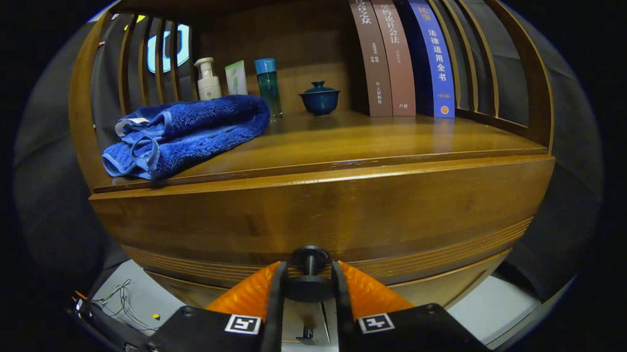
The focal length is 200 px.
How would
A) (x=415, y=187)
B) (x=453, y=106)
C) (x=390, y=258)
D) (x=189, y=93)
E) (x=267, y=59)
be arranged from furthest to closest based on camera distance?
1. (x=189, y=93)
2. (x=267, y=59)
3. (x=453, y=106)
4. (x=390, y=258)
5. (x=415, y=187)

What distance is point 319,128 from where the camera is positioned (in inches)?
9.00

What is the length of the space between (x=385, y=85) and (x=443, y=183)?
0.725ft

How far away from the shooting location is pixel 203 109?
0.166 metres

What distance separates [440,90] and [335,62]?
247 mm

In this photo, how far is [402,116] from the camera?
279 millimetres

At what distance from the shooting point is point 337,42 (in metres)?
0.360

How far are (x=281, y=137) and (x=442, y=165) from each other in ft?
0.499

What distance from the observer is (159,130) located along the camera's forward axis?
5.96 inches

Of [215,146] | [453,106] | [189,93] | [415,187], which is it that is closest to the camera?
[415,187]

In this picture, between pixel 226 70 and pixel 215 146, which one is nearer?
pixel 215 146

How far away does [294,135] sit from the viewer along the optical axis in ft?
0.679

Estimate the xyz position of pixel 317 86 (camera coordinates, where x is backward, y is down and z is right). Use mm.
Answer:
(-322, -178, 8)

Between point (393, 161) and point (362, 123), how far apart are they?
13.7 cm

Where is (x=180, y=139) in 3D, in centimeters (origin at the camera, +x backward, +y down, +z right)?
(-15.2, -3.8, -11.8)

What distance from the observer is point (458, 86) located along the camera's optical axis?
0.252 m

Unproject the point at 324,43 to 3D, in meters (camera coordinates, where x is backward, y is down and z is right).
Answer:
(-0.362, -0.341, 0.025)

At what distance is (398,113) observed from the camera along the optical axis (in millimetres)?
279

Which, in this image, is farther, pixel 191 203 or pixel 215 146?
pixel 215 146

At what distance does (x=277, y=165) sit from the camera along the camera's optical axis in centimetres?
12.6

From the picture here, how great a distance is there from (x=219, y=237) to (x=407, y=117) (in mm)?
283

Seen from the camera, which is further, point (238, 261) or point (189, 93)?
point (189, 93)

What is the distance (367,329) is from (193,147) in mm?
180
